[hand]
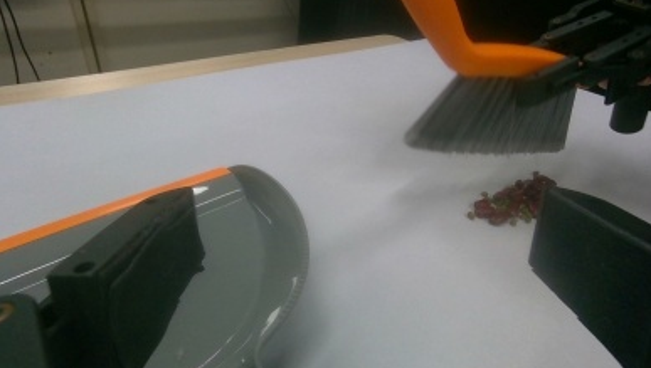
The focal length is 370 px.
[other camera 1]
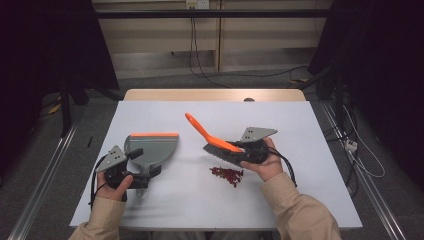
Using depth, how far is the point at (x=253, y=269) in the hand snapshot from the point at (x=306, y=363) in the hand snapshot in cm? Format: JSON {"value_cm": 6.0}
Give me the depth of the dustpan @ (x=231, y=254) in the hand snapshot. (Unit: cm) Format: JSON {"value_cm": 21.1}
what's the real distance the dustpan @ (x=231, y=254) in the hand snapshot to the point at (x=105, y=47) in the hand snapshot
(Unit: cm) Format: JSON {"value_cm": 140.6}
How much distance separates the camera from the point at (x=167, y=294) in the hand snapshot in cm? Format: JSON {"value_cm": 7.8}
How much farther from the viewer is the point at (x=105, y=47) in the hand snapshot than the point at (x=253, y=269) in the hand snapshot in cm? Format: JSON {"value_cm": 108.6}
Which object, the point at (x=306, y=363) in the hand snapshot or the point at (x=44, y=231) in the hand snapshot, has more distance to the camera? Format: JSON {"value": "point at (x=44, y=231) in the hand snapshot"}
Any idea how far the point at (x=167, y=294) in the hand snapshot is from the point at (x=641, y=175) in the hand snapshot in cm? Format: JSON {"value_cm": 43.5}
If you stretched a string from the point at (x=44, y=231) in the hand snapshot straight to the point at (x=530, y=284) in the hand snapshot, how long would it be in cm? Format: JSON {"value_cm": 28.2}
